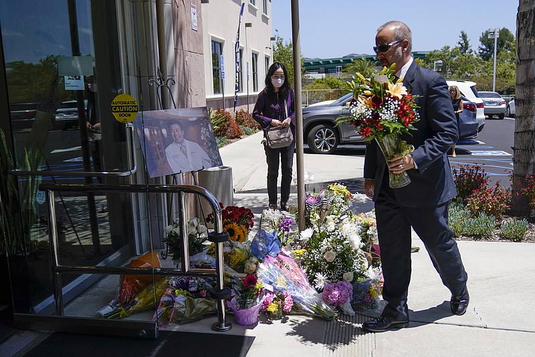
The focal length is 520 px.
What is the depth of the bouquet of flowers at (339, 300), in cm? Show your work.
Endpoints: (346, 281), (346, 314)
Physical size ≈ 24.3 cm
Apparent size = 314 - 281 = 33 px
Depth = focal length × physical size / apparent size = 520 × 24.3 / 33 = 382.9 cm
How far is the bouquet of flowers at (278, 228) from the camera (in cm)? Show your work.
Endpoints: (261, 213), (293, 238)
Physical size ≈ 37.0 cm
Apparent size = √((293 - 261)² + (238 - 213)²) = 41 px
Depth = focal length × physical size / apparent size = 520 × 37.0 / 41 = 469.3 cm
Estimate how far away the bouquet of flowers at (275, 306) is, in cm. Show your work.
Endpoints: (261, 306), (293, 306)
Physical size ≈ 23.2 cm
Apparent size = 293 - 261 = 32 px
Depth = focal length × physical size / apparent size = 520 × 23.2 / 32 = 377.0 cm
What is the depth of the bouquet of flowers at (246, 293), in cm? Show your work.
Endpoints: (247, 274), (247, 308)
Physical size ≈ 24.6 cm
Apparent size = 308 - 274 = 34 px
Depth = focal length × physical size / apparent size = 520 × 24.6 / 34 = 376.2 cm
